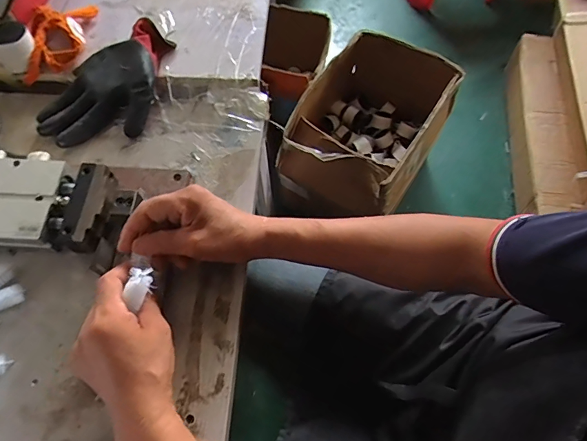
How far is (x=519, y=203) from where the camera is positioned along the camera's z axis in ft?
4.53

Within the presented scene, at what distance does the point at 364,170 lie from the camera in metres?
0.96

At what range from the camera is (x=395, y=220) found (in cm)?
44.6

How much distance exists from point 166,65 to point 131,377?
416mm

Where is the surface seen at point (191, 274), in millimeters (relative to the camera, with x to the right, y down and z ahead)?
(-114, 60, 455)

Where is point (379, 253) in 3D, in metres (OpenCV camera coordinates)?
(0.093, 0.036, 0.438)

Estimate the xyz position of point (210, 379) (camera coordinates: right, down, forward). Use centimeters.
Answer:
(-8.4, 16.0, 41.2)

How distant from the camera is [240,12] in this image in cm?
61.1

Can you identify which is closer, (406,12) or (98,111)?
(98,111)

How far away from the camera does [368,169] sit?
0.96m

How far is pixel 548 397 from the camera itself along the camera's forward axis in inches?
11.39

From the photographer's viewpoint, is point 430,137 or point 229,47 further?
point 430,137

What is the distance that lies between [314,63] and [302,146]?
0.59 meters

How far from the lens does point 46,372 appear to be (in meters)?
0.41

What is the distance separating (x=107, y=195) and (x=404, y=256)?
0.33 metres

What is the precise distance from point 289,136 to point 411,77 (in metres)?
0.44

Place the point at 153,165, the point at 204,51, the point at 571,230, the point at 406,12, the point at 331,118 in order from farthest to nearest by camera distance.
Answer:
the point at 406,12
the point at 331,118
the point at 204,51
the point at 153,165
the point at 571,230

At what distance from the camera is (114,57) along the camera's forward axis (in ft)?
1.80

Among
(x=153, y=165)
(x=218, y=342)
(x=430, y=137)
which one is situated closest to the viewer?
(x=218, y=342)

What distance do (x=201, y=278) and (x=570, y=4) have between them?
188.5 cm

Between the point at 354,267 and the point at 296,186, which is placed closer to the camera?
the point at 354,267

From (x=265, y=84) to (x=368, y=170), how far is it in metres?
0.41

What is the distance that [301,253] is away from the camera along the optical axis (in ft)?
1.45
